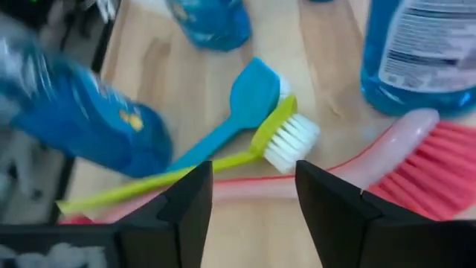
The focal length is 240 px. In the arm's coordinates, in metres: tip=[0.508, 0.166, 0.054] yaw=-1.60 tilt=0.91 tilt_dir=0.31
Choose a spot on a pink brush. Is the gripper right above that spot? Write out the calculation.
Pink brush: at (416, 159)
Going straight down, the gripper lands at: (288, 201)
Offset right in the picture ≈ 0.074 m
Offset up in the picture ≈ 0.013 m
Picture right, in the arm's axes = (cos(yaw), sin(yaw)) = (cos(-1.60), sin(-1.60)) = (-0.029, -1.000)
Picture up, in the arm's axes = (-sin(yaw), cos(yaw)) = (1.000, -0.029)
Move = offset right × picture right + offset up × picture up = 0.074 × (-0.029, -1.000) + 0.013 × (1.000, -0.029) = (0.011, -0.074) m
Target = tip + move = (0.508, 0.166) + (0.011, -0.074) = (0.519, 0.092) m
Length of the move = √(0.011² + (-0.074)²) = 0.075 m
Lined up (within 0.02 m)? 0.075 ≥ 0.02, so no
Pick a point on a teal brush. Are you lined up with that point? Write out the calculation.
Teal brush: at (242, 105)
Going straight down, the gripper lands at: (288, 201)
Offset right in the picture ≈ -0.022 m
Offset up in the picture ≈ 0.064 m
Picture right, in the arm's axes = (cos(yaw), sin(yaw)) = (cos(-1.60), sin(-1.60)) = (-0.029, -1.000)
Picture up, in the arm's axes = (-sin(yaw), cos(yaw)) = (1.000, -0.029)
Move = offset right × picture right + offset up × picture up = -0.022 × (-0.029, -1.000) + 0.064 × (1.000, -0.029) = (0.065, 0.020) m
Target = tip + move = (0.508, 0.166) + (0.065, 0.020) = (0.573, 0.186) m
Length of the move = √(0.065² + 0.020²) = 0.068 m
Lined up (within 0.02 m)? 0.068 ≥ 0.02, so no
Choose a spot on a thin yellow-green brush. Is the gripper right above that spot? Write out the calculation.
Thin yellow-green brush: at (279, 138)
Going straight down, the gripper lands at: (288, 201)
Offset right in the picture ≈ 0.005 m, ignoring height (the point only appears left of the landing spot because of the viewpoint)
Offset up in the picture ≈ 0.029 m
Picture right, in the arm's axes = (cos(yaw), sin(yaw)) = (cos(-1.60), sin(-1.60)) = (-0.029, -1.000)
Picture up, in the arm's axes = (-sin(yaw), cos(yaw)) = (1.000, -0.029)
Move = offset right × picture right + offset up × picture up = 0.005 × (-0.029, -1.000) + 0.029 × (1.000, -0.029) = (0.029, -0.006) m
Target = tip + move = (0.508, 0.166) + (0.029, -0.006) = (0.537, 0.160) m
Length of the move = √(0.029² + (-0.006)²) = 0.030 m
Lined up (within 0.02 m)? 0.030 ≥ 0.02, so no
